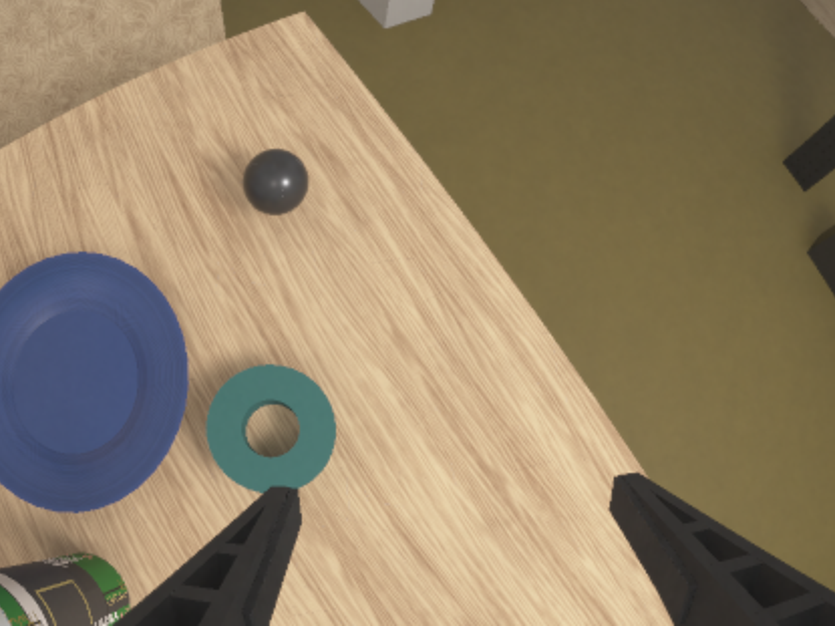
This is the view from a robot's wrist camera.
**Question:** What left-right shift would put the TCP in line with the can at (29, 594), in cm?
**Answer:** 16.3 left

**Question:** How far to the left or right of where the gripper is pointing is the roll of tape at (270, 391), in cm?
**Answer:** 8.8 left

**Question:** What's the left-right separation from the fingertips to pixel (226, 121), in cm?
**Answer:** 14.7 left

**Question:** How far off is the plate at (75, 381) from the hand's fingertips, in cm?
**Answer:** 26.9

